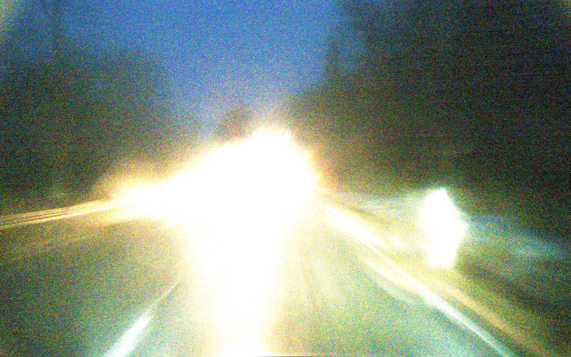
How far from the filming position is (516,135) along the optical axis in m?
16.0

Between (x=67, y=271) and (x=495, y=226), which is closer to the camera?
(x=67, y=271)

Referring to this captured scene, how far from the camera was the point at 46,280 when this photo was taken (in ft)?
21.1

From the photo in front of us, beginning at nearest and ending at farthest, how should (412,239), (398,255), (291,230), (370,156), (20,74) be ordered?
1. (398,255)
2. (412,239)
3. (291,230)
4. (20,74)
5. (370,156)

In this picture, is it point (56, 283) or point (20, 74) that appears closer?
point (56, 283)

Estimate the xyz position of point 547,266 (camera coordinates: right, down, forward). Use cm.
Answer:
(401, 134, 747)

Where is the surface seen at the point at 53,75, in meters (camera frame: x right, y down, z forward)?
(-9.37, -3.77, 18.98)

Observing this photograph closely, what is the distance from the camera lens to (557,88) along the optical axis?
45.5ft

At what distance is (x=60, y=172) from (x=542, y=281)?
17.8 m

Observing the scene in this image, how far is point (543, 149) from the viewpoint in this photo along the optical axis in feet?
43.9

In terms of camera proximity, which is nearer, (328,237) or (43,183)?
(328,237)

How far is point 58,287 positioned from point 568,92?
491 inches

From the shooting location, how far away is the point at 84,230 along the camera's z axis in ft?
42.2

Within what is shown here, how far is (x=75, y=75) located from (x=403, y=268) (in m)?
16.0

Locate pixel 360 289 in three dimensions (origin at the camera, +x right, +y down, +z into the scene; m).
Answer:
(0.90, 1.38, 6.13)

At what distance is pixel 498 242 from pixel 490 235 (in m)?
0.62

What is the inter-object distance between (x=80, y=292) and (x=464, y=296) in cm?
465

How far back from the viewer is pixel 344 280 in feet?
21.5

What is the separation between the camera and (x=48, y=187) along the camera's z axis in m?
19.4

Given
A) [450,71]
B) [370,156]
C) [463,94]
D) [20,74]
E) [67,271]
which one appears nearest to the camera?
[67,271]

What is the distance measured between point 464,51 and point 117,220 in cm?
1273

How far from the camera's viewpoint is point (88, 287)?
617 cm

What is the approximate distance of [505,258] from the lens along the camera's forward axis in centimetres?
851
